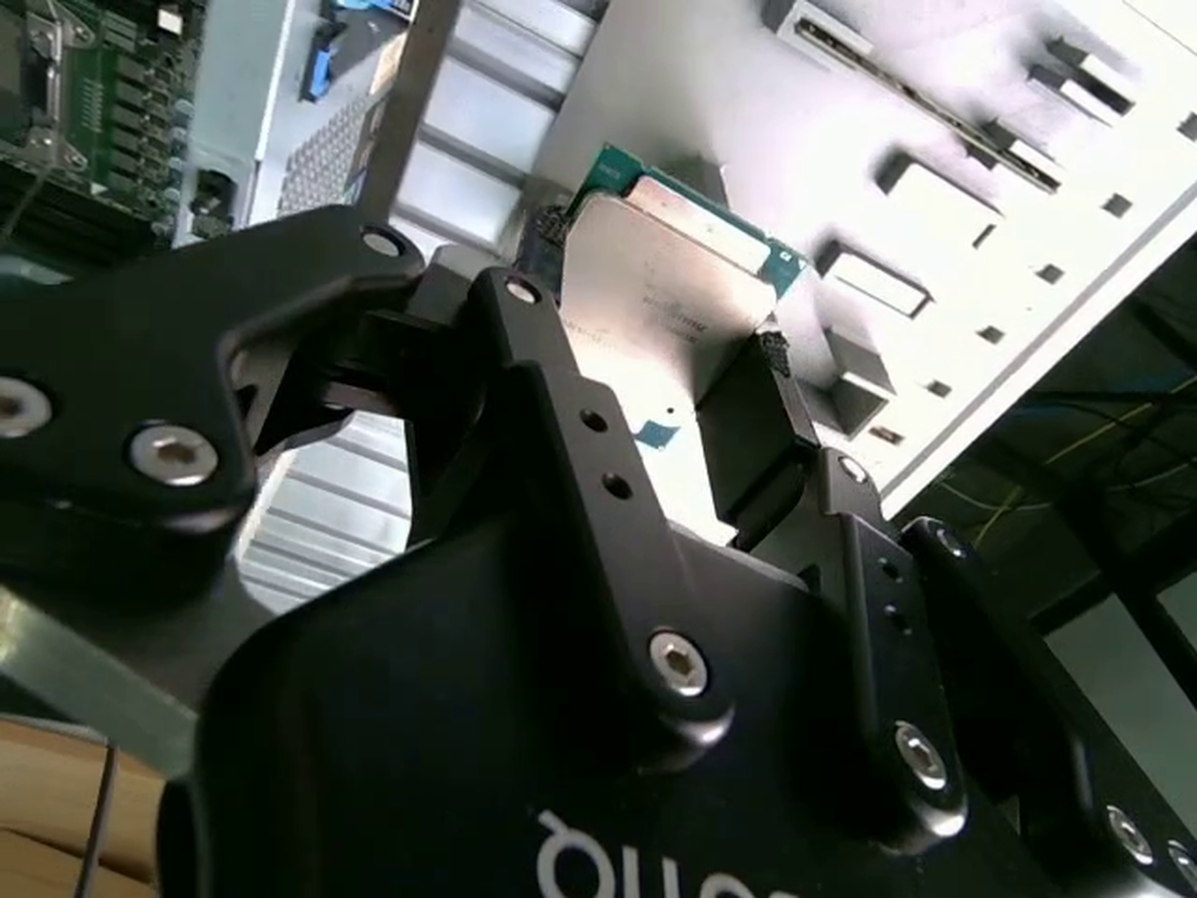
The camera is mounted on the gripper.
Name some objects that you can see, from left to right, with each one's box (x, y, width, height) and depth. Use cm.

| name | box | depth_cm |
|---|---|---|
| metal server chassis | [0, 208, 1197, 690] | 6.9 |
| green circuit board | [0, 0, 202, 232] | 31.2 |
| green circuit board | [569, 144, 239, 153] | 13.8 |

